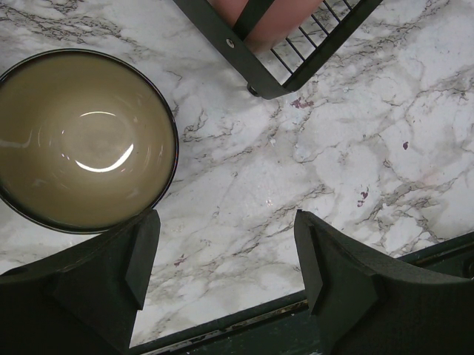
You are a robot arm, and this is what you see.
distance from fingertips to the rack at (300, 55)?
a) 161.7cm
b) 81.3cm
c) 40.8cm
d) 20.5cm
d
How far apart sideways are the gripper tips and the tan-lined bowl at (89, 133), and in what direction?
a) left: 11.9cm
b) right: 11.9cm
a
What's the distance from my viewpoint to the tan-lined bowl at (89, 133)?
a) 42.1cm
b) 24.2cm
b
